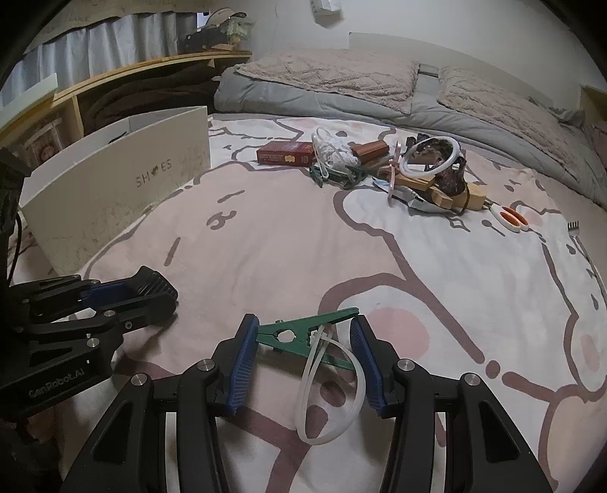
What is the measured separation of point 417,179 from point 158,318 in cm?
28.1

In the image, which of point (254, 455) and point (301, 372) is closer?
point (254, 455)

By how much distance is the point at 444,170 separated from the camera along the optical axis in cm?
21.1

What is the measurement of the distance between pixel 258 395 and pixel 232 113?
97.1 centimetres

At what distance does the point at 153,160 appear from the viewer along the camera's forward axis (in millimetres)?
238

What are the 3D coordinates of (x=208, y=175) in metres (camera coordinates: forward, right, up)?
(0.314, -0.146, 0.128)

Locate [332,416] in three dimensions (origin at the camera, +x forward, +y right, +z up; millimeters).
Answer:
(96, 13, -76)

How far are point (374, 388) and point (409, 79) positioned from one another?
99.7 cm

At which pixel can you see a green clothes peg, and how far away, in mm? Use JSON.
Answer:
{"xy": [303, 336], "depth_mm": 106}

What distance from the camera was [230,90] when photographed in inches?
27.62

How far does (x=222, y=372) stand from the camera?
0.243ft

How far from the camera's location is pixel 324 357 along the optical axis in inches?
4.11

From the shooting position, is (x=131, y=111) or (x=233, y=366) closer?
(x=233, y=366)

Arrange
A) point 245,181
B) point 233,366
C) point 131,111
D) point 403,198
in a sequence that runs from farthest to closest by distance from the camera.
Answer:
point 131,111 > point 245,181 > point 403,198 > point 233,366

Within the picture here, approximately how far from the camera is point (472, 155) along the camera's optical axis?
1.206ft

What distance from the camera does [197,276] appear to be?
0.166 metres

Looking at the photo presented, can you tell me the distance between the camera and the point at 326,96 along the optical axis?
2.179ft

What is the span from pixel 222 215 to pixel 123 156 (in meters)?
0.152
